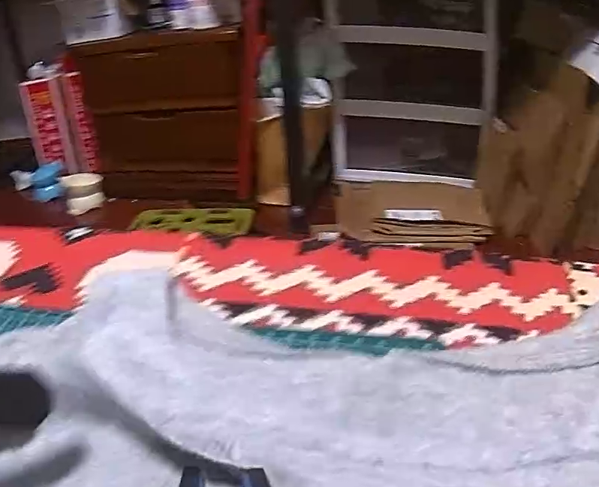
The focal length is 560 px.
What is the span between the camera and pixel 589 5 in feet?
3.827

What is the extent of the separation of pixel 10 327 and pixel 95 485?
0.442 feet

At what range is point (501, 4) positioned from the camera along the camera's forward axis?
133.9 cm

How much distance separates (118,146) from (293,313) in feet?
4.674

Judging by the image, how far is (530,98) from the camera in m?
1.322

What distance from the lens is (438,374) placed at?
20.3 cm

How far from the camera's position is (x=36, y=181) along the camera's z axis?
1.689 m

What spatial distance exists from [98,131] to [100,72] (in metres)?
0.188

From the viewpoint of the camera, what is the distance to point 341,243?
32.7 cm

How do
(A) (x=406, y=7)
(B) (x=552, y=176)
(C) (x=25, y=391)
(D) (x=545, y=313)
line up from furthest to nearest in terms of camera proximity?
(A) (x=406, y=7) > (B) (x=552, y=176) > (D) (x=545, y=313) > (C) (x=25, y=391)

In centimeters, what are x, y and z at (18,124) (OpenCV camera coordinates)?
(-110.5, -52.2, 202.7)

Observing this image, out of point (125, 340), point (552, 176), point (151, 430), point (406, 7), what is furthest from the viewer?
point (406, 7)

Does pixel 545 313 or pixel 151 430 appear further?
pixel 545 313

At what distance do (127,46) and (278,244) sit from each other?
126.9cm

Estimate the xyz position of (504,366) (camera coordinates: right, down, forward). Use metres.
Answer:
(0.082, 0.045, 0.207)

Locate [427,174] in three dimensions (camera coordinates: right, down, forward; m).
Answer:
(0.375, -0.207, 1.604)

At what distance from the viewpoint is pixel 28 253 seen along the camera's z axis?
0.338 metres

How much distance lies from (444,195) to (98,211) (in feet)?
3.213

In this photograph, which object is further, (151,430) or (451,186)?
(451,186)

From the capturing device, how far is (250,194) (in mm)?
1456

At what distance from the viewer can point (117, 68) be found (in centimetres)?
143.3

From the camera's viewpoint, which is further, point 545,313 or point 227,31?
point 227,31

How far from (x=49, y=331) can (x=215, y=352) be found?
8.7 cm
